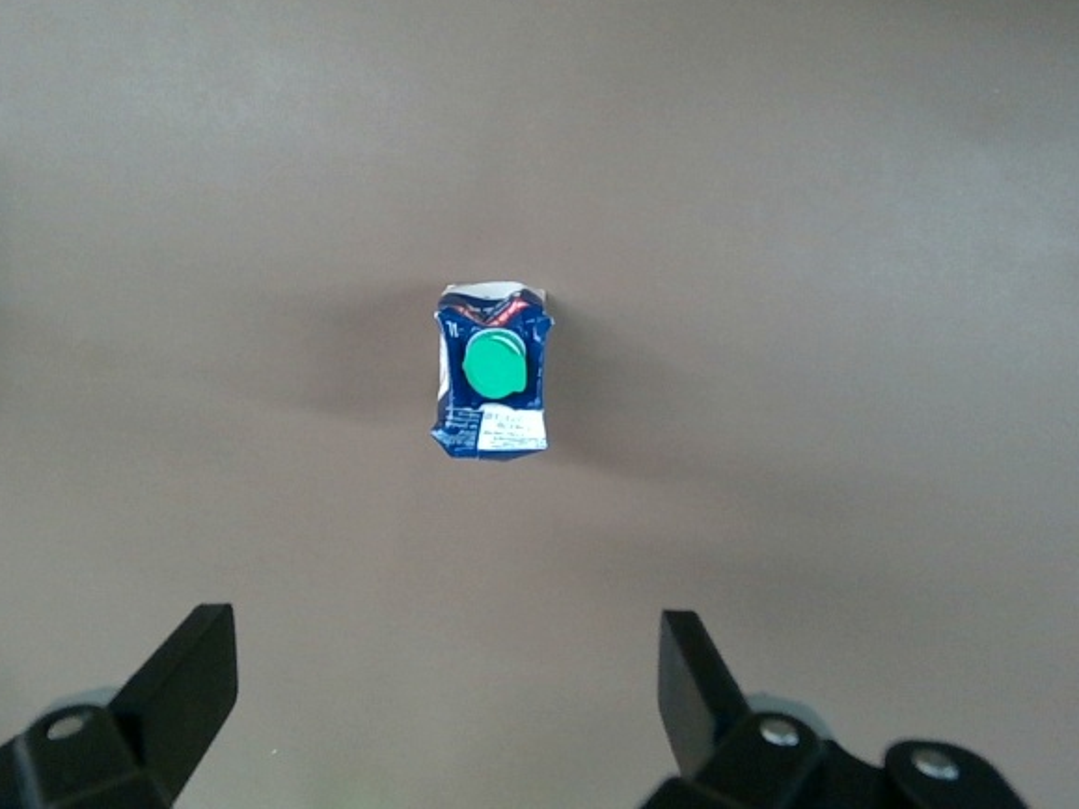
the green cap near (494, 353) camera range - 356mm
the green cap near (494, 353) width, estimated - 32mm
